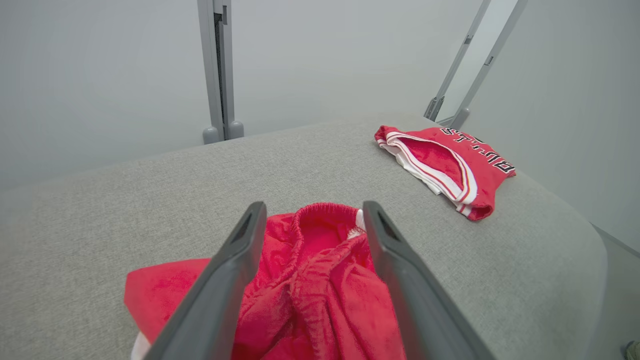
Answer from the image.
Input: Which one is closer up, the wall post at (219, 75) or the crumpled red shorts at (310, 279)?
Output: The crumpled red shorts
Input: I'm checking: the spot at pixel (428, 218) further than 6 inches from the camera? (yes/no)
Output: Yes
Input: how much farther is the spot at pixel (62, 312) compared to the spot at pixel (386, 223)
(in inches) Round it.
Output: 3 inches
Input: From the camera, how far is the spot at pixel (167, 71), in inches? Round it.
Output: 19 inches
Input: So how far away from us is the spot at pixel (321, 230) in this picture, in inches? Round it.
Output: 8 inches
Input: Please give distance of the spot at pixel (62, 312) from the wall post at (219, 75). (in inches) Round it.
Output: 22 inches
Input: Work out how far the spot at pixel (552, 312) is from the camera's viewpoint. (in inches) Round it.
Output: 10 inches
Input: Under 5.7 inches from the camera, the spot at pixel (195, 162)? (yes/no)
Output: No
